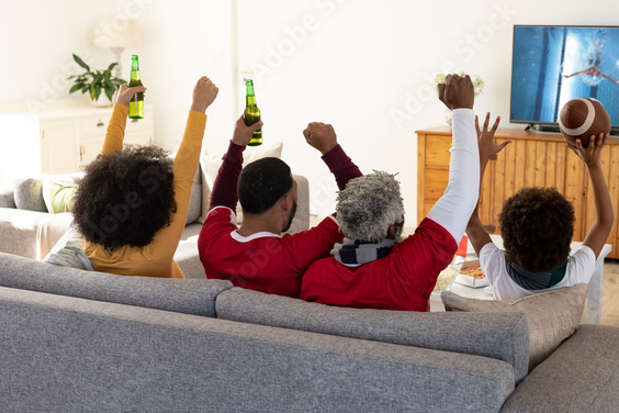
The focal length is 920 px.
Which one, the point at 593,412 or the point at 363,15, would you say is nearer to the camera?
the point at 593,412

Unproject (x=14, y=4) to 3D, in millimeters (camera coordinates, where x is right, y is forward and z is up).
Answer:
(-2235, 7292, 1530)

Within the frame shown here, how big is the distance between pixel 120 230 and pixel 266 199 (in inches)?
18.6

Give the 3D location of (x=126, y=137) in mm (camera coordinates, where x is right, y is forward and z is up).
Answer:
(-1503, 7802, 563)

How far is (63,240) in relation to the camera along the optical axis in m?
2.96

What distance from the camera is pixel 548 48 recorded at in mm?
6349

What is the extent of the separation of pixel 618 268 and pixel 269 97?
3275 mm

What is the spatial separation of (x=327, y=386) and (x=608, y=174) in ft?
14.2

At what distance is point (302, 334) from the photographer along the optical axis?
2259 millimetres

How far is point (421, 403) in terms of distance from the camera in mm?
2058

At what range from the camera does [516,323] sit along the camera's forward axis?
2105mm

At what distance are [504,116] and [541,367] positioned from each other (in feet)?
15.7

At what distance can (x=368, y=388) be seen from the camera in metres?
2.12

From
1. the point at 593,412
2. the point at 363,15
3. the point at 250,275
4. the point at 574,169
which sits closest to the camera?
the point at 593,412

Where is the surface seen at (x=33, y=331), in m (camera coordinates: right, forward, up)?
(-0.75, 2.57, -0.34)

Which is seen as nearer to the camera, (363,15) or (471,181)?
(471,181)

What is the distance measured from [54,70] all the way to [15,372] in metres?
5.44

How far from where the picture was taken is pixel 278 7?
7.61m

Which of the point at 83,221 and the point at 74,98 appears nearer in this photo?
the point at 83,221

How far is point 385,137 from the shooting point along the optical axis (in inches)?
286

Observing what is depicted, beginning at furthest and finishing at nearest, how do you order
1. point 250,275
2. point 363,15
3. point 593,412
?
point 363,15 > point 250,275 > point 593,412

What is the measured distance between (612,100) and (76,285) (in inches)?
180

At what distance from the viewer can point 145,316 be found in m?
2.43
